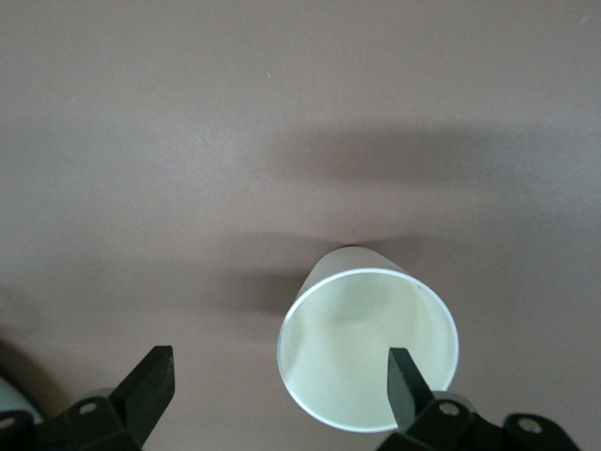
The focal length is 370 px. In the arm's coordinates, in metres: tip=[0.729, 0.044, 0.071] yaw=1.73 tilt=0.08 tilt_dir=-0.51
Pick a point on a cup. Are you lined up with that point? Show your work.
Cup: pixel (360, 307)
Going straight down, the gripper lands at: (280, 367)
Offset right in the image ≈ 0.043 m
Offset up in the image ≈ -0.001 m
Image right, in the arm's axes = (cos(yaw), sin(yaw)) = (cos(1.73), sin(1.73)) = (-0.159, 0.987)
Image up, in the arm's axes = (-sin(yaw), cos(yaw)) = (-0.987, -0.159)
Move = offset right * image right + offset up * image up = 0.043 * (-0.159, 0.987) + (-0.001) * (-0.987, -0.159) = (-0.006, 0.043) m
Goal = tip + move = (0.729, 0.044) + (-0.006, 0.043) = (0.723, 0.087) m
Distance to move = sqrt((-0.006)^2 + 0.043^2) = 0.043 m
Lined up (within 0.02 m)? 0.043 >= 0.02, so no
